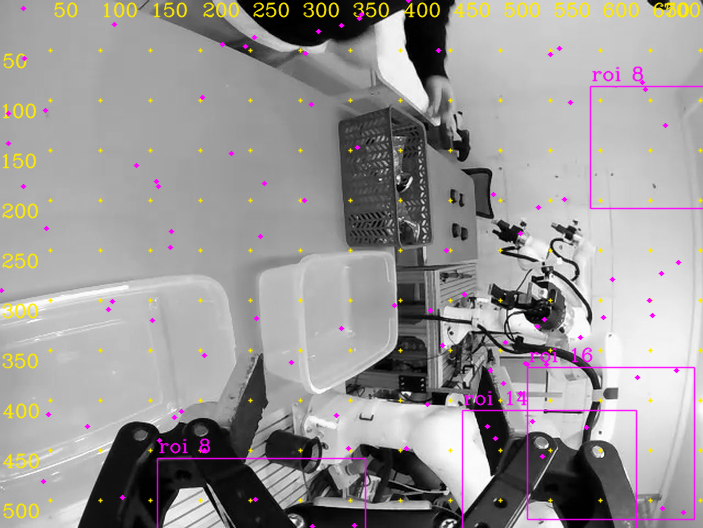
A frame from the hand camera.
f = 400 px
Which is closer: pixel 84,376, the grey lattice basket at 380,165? pixel 84,376
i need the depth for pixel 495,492 8.1 centimeters
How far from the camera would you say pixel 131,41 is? 39.8 centimeters
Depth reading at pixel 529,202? 292.4 centimeters
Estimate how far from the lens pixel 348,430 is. 87.5 centimeters
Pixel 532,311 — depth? 74.0 centimeters
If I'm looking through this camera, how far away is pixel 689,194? 222.1 centimeters
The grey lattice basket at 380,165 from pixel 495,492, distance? 73.9 centimeters
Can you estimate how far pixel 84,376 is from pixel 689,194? 349.9 centimeters
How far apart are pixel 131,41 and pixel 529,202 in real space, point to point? 305.4 centimeters
